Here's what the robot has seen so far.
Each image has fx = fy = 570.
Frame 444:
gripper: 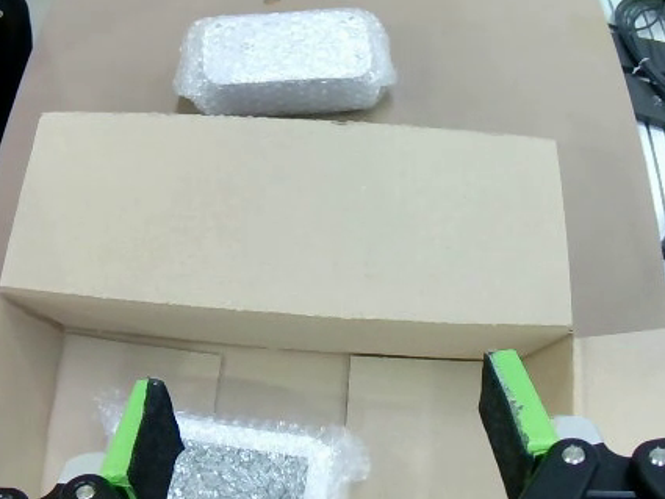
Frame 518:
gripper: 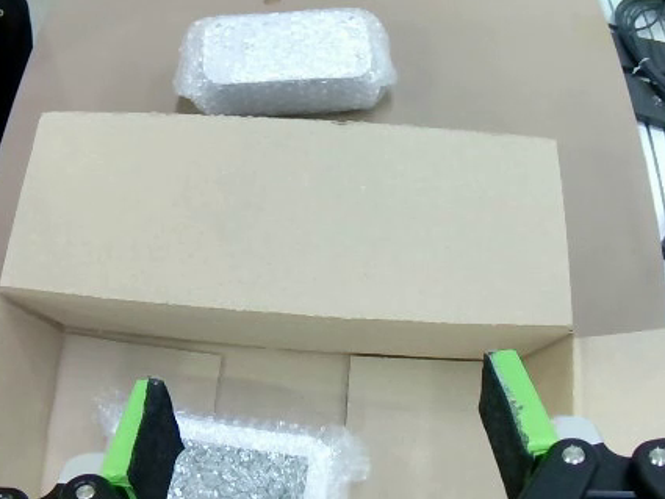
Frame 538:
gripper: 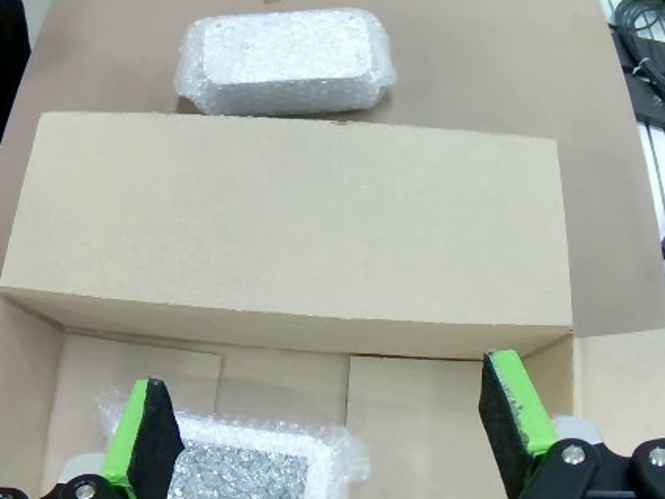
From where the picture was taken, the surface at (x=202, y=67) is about 16.6 in away.
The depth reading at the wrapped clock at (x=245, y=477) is 12.7 in.
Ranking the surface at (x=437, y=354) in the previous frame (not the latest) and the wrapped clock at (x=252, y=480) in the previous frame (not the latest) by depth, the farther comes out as the surface at (x=437, y=354) in the previous frame (not the latest).
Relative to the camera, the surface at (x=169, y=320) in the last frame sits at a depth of 13.2 in.
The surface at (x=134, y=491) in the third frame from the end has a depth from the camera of 4.0 in.
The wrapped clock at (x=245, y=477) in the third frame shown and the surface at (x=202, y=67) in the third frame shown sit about 11.9 in from each other.
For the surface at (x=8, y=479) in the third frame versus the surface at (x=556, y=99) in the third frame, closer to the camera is the surface at (x=8, y=479) in the third frame.
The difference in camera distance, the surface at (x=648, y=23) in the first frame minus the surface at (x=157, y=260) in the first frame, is 15.7 in.
